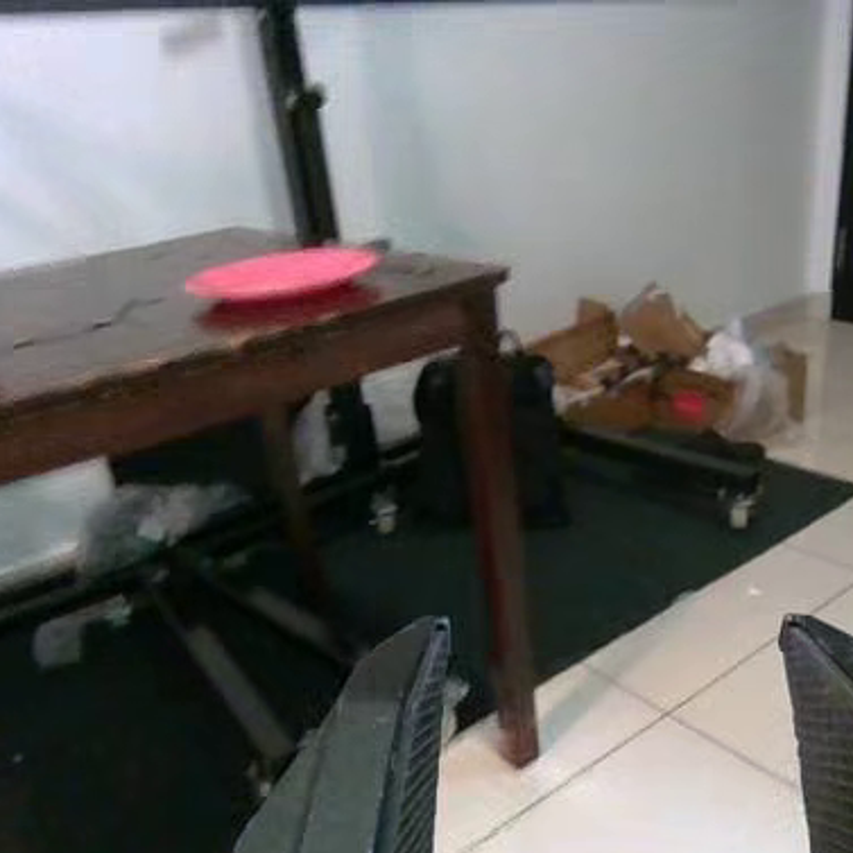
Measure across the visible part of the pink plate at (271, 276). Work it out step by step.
Actual span ≈ 19.2 cm
Opposite edges: (186, 289), (379, 261)
Span in the image = √((379 - 186)² + (289 - 261)²) = 195 px
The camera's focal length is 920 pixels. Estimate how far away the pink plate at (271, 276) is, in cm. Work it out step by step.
Distance = focal length · actual span / span in the image = 920 · 19.2 / 195 = 90.6 cm
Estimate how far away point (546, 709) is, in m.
1.297
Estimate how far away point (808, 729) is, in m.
0.103
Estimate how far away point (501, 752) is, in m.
1.228
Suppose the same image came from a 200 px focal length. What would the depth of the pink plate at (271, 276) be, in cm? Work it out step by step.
Distance = focal length · actual span / span in the image = 200 · 19.2 / 195 = 19.7 cm
